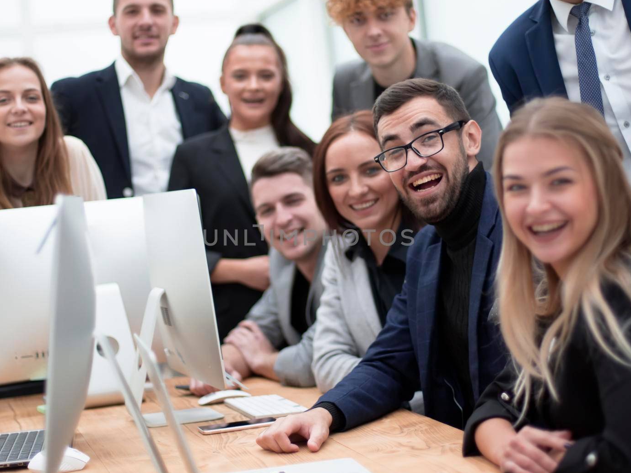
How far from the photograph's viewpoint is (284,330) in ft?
9.26

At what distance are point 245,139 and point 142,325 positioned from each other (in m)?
1.84

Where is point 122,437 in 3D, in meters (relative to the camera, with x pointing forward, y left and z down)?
(1.92, 0.49, 0.51)

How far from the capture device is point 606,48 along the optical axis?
2.23 m

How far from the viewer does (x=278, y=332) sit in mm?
2878

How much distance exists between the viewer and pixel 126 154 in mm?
3708

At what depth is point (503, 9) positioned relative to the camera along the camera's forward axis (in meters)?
3.81

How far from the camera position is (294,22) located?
21.5 ft

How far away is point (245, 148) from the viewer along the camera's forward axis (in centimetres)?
355

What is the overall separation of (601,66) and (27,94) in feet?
6.56

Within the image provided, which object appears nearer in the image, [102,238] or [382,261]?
[102,238]

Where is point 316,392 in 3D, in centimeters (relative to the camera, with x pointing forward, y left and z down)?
(234, 0, 48)

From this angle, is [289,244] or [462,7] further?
[462,7]

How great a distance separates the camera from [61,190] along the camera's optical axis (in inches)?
109

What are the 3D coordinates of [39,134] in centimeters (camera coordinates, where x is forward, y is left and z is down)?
(281, 102, -38)

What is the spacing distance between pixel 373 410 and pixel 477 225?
52cm

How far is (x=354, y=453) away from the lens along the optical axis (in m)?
1.60

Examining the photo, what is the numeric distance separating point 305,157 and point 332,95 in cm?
71

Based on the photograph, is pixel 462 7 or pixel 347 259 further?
pixel 462 7

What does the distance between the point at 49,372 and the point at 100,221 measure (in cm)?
92

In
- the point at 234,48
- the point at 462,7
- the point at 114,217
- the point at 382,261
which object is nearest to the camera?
the point at 114,217

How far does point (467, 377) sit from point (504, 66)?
3.37 ft

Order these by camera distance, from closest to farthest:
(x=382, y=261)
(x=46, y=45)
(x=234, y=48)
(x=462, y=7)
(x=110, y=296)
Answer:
(x=110, y=296)
(x=382, y=261)
(x=234, y=48)
(x=462, y=7)
(x=46, y=45)
